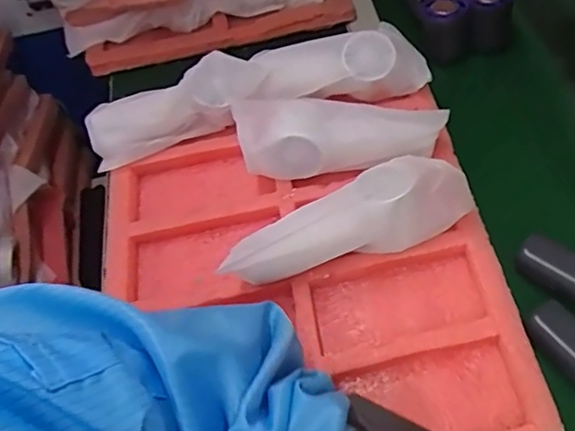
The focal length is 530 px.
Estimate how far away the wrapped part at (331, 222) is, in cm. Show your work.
Opposite edges: (218, 272), (456, 167)
Physical size ≈ 21.9 cm
Size in pixels = √((456 - 218)² + (272 - 167)²) = 260 px
Depth = focal length × physical size / size in pixels = 530 × 21.9 / 260 = 44.6 cm
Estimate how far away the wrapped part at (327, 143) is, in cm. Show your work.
Opposite edges: (234, 119), (448, 119)
Physical size ≈ 20.0 cm
Size in pixels = 448 - 234 = 214 px
Depth = focal length × physical size / size in pixels = 530 × 20.0 / 214 = 49.5 cm
